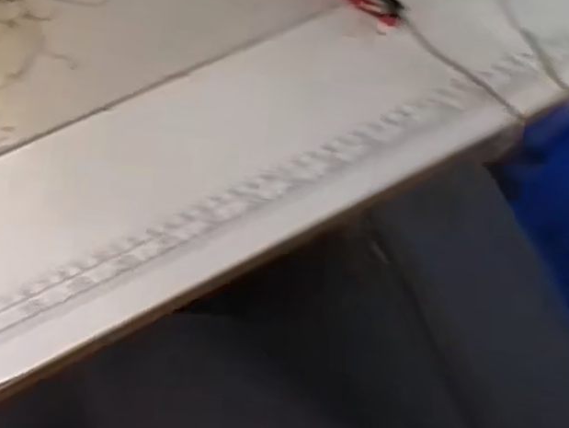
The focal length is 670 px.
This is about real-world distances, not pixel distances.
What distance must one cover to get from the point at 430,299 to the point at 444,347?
65mm

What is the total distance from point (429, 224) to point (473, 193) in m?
0.079

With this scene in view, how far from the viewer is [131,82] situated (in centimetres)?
39.7

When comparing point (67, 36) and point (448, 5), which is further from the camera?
point (448, 5)

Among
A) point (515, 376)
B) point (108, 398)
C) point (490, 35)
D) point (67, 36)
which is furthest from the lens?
point (515, 376)

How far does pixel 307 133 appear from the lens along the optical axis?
1.349 feet

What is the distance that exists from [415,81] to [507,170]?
1.117ft

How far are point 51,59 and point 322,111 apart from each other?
0.166 meters

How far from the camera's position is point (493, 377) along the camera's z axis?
0.972m

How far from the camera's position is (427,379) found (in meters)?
1.026

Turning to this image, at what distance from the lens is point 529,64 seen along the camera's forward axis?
0.420 meters

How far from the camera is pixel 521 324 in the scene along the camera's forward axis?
3.062 ft

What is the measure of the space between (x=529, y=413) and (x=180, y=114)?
0.703 metres

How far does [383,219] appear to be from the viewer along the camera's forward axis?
3.481 ft

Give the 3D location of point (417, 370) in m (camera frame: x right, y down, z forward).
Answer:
(0.181, 0.214, 1.035)

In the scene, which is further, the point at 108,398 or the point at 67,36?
the point at 108,398

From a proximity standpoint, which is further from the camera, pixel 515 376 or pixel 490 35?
pixel 515 376

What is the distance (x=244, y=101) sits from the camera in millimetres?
411

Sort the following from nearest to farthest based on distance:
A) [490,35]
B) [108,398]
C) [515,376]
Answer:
1. [490,35]
2. [108,398]
3. [515,376]

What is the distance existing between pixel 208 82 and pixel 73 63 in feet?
0.276

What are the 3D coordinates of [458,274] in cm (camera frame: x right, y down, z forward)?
(23.2, 7.7, 99.7)

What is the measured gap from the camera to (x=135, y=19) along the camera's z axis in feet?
1.313

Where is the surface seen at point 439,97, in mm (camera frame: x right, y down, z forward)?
(88, -69, 403)
